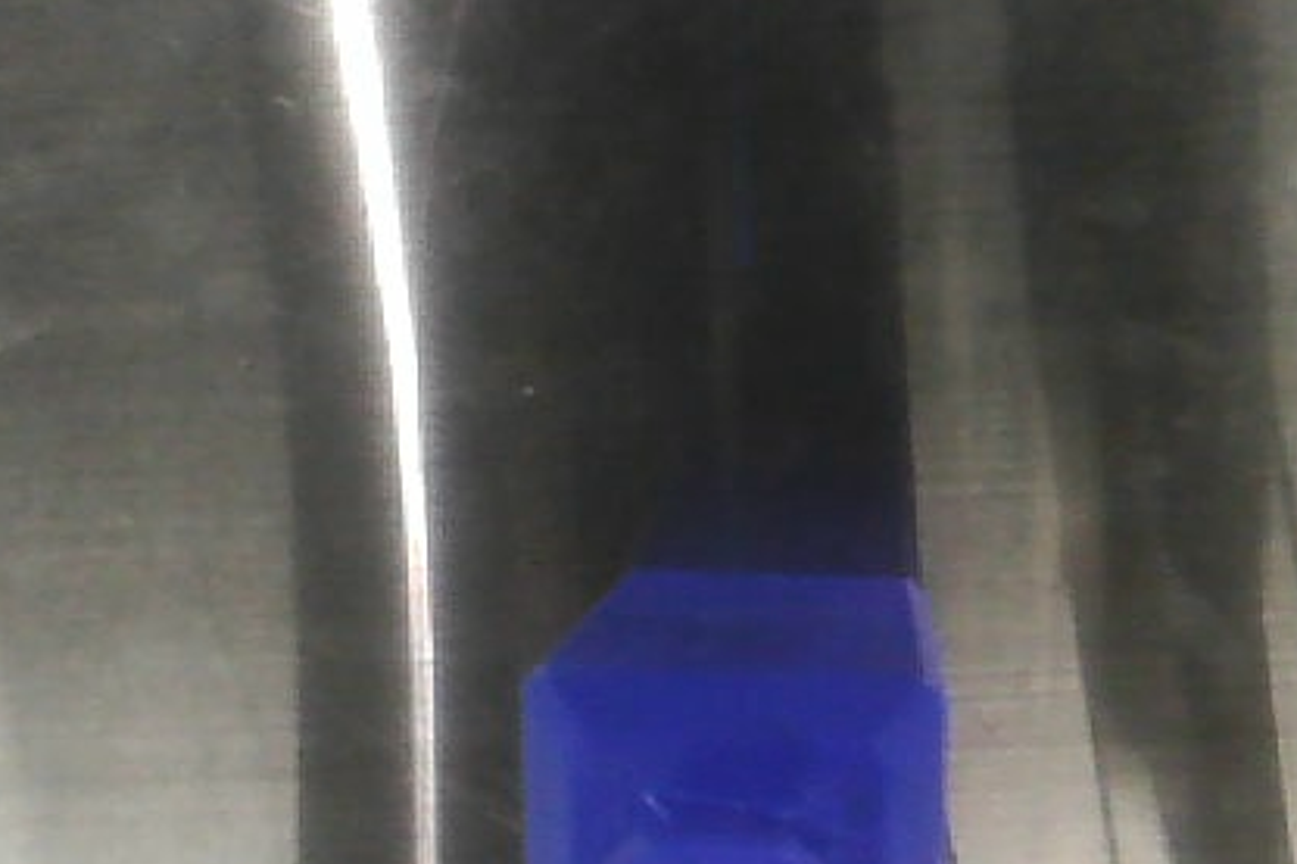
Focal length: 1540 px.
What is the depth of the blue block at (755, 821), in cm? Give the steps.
Real span ≈ 4.3 cm
Opposite edges: (529, 816), (943, 826)
Span in the image = √((943 − 529)² + (826 − 816)²) = 414 px
Depth = focal length × real span / span in the image = 1540 × 4.3 / 414 = 16.0 cm
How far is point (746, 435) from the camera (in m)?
0.229
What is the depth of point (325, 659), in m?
0.237
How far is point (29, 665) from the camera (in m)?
0.237
